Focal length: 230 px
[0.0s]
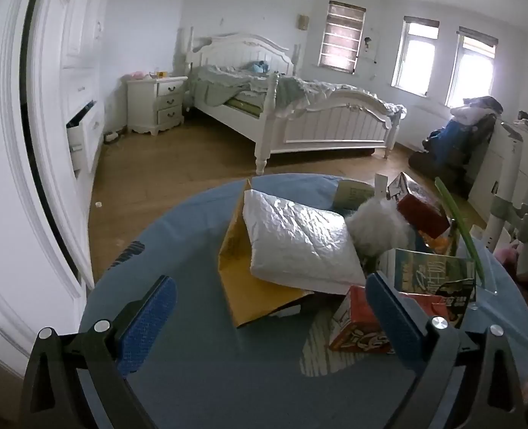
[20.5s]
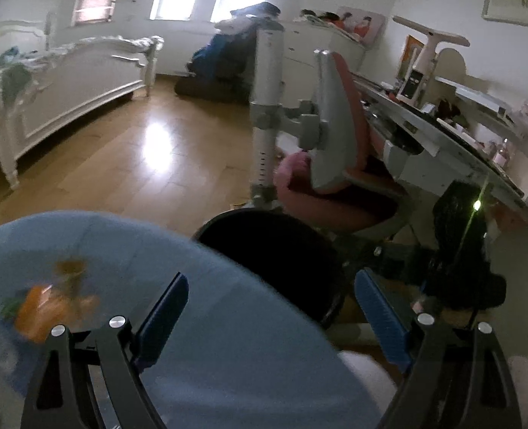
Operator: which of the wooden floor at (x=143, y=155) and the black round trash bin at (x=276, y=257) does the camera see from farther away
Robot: That's the wooden floor.
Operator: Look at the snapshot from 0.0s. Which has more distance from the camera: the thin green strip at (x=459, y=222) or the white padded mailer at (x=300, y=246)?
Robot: the thin green strip
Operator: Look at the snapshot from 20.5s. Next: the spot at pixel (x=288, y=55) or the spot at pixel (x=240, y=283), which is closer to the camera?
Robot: The spot at pixel (x=240, y=283) is closest.
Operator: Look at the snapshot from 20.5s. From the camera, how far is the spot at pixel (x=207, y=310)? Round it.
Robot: Looks like 0.18 meters.
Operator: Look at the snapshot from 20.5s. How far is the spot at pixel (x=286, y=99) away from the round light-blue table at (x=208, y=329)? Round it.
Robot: It comes to 2.34 meters.
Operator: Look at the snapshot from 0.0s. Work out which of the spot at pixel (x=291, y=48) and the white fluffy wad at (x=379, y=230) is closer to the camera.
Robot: The white fluffy wad at (x=379, y=230) sits closer.
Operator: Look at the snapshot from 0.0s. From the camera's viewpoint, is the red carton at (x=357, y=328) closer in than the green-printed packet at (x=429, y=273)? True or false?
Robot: True
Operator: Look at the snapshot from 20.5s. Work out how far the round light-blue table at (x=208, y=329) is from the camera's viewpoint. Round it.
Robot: The round light-blue table at (x=208, y=329) sits about 0.17 meters away.
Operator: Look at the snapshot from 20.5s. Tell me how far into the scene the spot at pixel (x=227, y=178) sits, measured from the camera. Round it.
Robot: The depth is 1.33 meters.
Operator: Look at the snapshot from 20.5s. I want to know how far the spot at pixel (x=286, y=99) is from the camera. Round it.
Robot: It's about 2.14 meters away.
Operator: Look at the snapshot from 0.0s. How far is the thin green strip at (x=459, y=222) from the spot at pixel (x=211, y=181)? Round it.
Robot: They're about 1.41 meters apart.
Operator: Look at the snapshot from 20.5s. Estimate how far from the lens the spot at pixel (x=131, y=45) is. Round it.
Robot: The camera is 1.43 meters from the spot at pixel (x=131, y=45).
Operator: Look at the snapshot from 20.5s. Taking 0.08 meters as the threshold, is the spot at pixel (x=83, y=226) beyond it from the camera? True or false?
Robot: True
